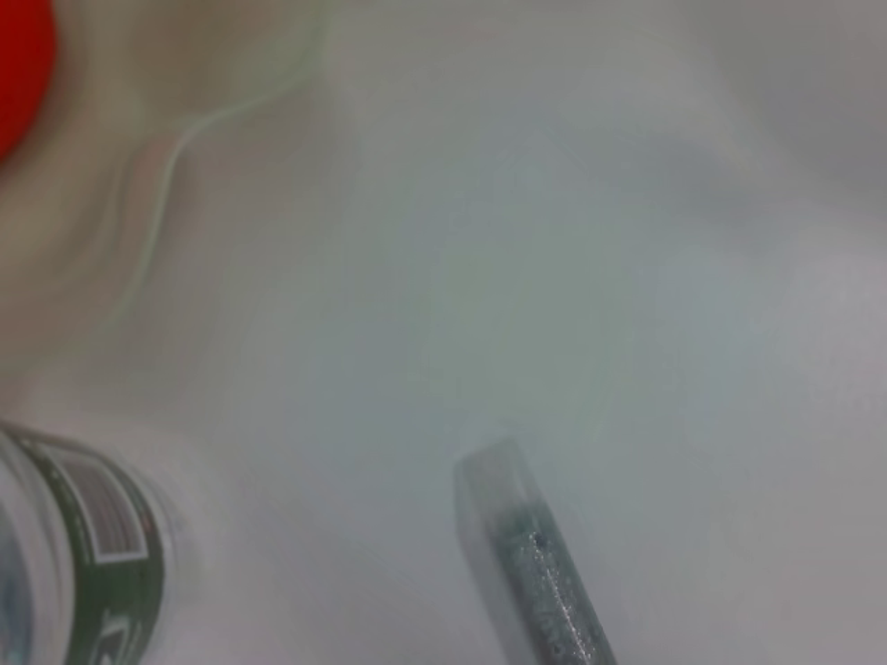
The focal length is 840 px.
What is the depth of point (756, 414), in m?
0.21
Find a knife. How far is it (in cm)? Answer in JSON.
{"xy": [535, 567], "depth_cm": 19.6}
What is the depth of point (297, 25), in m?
0.23
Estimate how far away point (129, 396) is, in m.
0.20
